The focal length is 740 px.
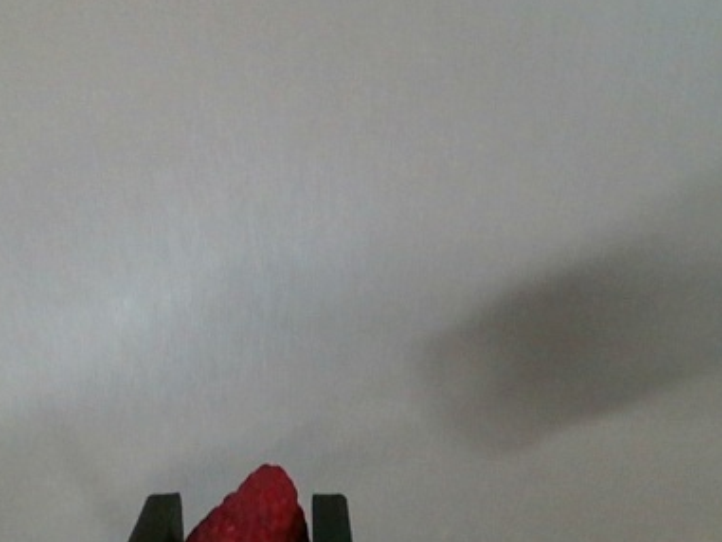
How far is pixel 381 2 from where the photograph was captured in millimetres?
210

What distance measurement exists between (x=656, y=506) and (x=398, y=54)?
149 mm

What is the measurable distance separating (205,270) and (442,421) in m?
0.09

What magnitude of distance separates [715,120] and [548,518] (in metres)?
0.12

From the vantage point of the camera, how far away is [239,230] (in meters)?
0.24

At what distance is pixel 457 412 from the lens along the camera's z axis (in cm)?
22.7

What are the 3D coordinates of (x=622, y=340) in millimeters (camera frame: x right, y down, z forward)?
(72, 19, 210)

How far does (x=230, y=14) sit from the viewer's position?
223mm

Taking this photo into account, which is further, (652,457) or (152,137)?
(152,137)

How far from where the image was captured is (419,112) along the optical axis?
0.21m

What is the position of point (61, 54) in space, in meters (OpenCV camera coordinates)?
(-0.103, -0.075, 0.243)

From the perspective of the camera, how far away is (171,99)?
23.4cm

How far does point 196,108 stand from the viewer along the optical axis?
23.2 centimetres

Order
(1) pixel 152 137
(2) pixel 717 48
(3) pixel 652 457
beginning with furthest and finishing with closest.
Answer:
(1) pixel 152 137 → (3) pixel 652 457 → (2) pixel 717 48

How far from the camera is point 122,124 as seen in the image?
241 mm

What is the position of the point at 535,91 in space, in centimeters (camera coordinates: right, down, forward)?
(4.7, -4.9, 20.3)

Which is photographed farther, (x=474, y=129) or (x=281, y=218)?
(x=281, y=218)

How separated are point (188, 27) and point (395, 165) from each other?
3.15 inches

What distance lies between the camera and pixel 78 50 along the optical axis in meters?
0.24

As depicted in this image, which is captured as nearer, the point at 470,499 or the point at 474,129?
the point at 474,129

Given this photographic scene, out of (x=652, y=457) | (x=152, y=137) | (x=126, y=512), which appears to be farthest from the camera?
(x=126, y=512)

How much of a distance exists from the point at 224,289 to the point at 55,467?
0.360 ft

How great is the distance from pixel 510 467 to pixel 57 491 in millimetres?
177
